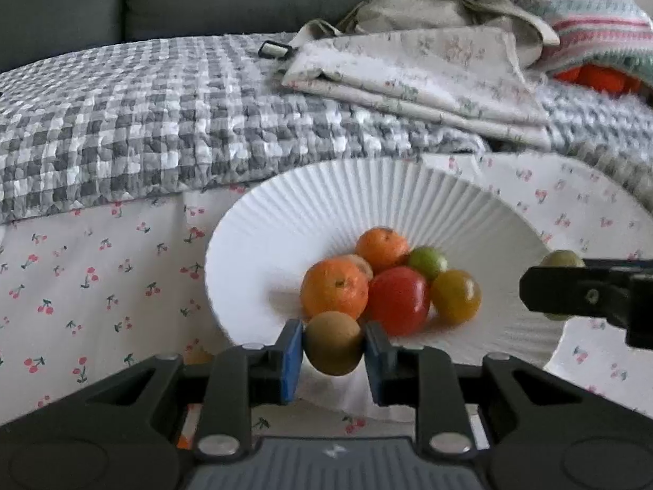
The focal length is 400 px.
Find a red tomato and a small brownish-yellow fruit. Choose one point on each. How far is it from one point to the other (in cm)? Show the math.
Red tomato: pixel (399, 295), depth: about 21.1 cm
Small brownish-yellow fruit: pixel (332, 335), depth: about 13.6 cm
Difference across the image: about 3.6 cm
Depth difference = 21.1 - 13.6 = 7.5 cm
Total distance = sqrt(difference across the image^2 + depth difference^2) = sqrt(3.6^2 + 7.5^2) = 8.3 cm
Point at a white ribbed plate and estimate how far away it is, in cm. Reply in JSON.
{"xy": [305, 216], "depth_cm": 27.2}
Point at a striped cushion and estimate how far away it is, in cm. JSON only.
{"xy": [599, 25], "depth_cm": 45.2}
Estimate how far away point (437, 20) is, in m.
0.540
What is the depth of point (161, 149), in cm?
32.0
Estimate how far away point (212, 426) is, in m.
0.067
